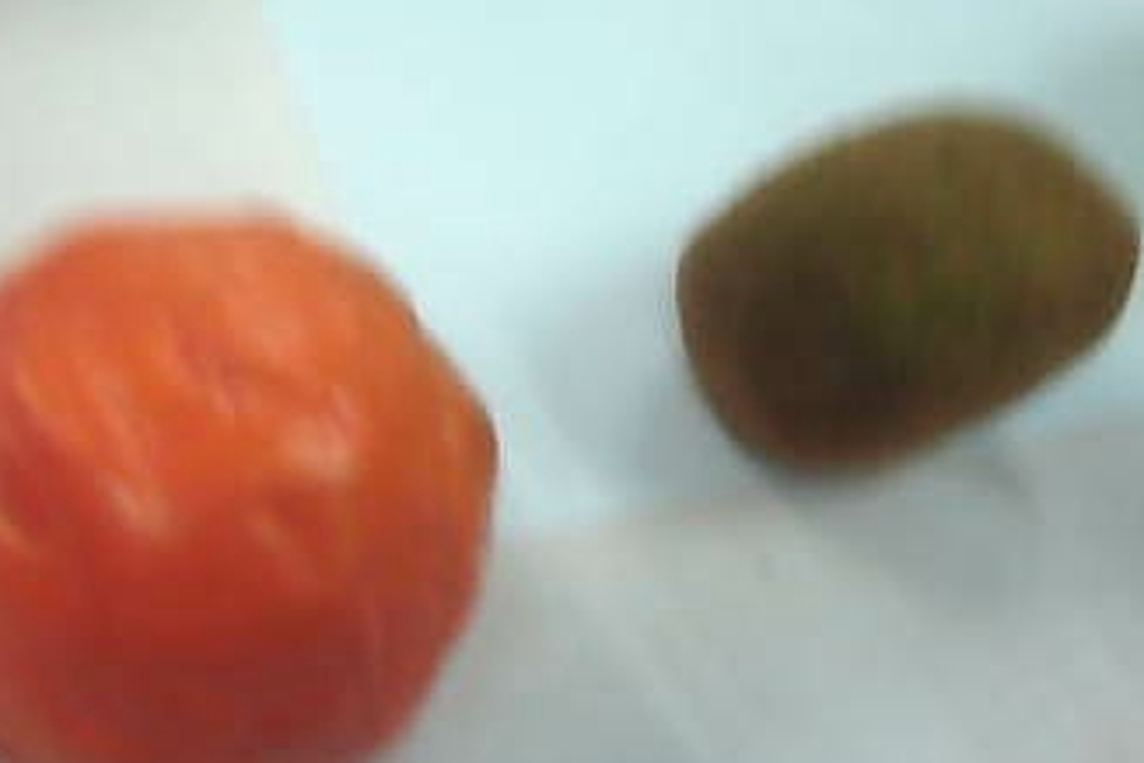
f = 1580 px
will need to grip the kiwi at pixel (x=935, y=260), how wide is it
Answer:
About 0.046 meters
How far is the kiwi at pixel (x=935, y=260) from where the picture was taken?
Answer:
About 0.225 meters
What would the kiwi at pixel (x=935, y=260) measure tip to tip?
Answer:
About 0.065 meters
